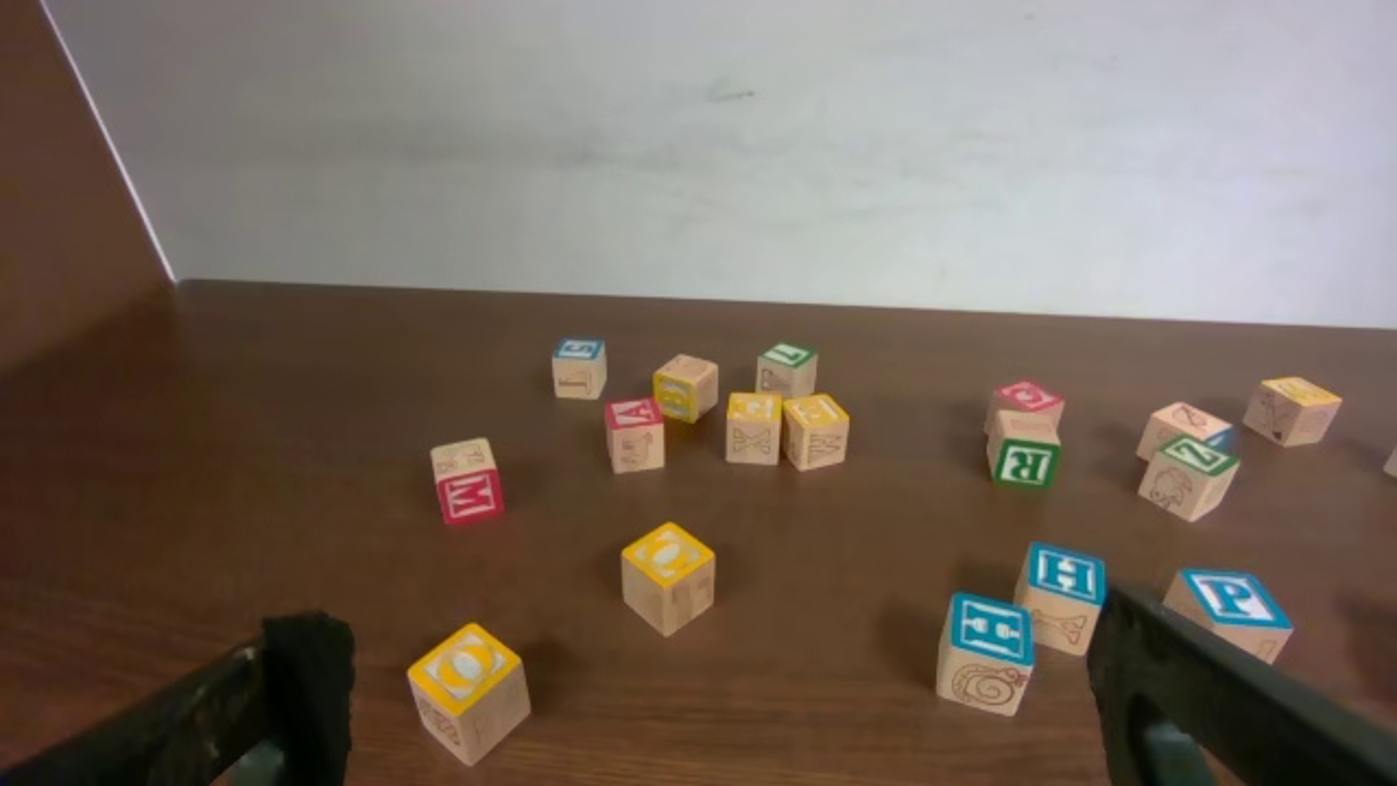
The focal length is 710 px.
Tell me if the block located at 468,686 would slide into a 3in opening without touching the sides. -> Yes.
